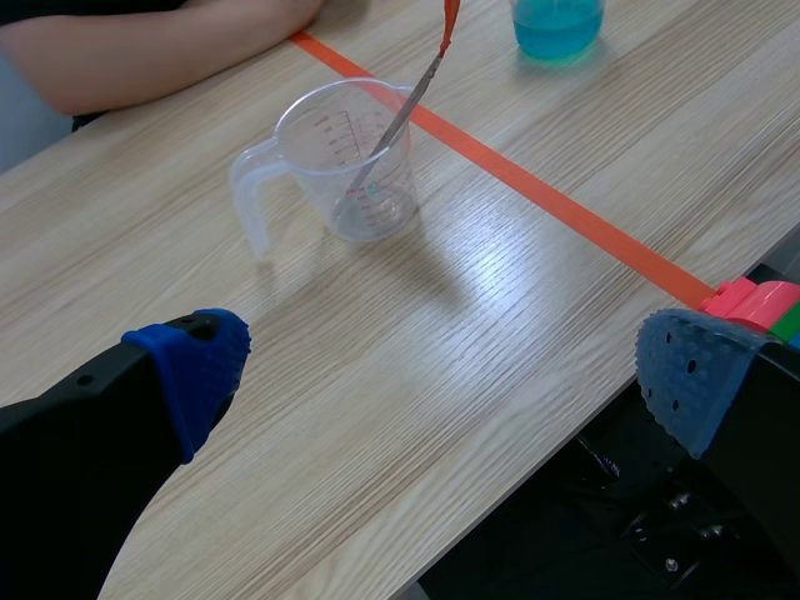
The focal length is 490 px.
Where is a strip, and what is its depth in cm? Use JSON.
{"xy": [629, 250], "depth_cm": 32.6}
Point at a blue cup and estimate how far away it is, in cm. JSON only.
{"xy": [554, 30], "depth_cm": 41.6}
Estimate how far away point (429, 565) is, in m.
0.263
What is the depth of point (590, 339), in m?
0.300
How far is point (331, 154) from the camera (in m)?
0.374
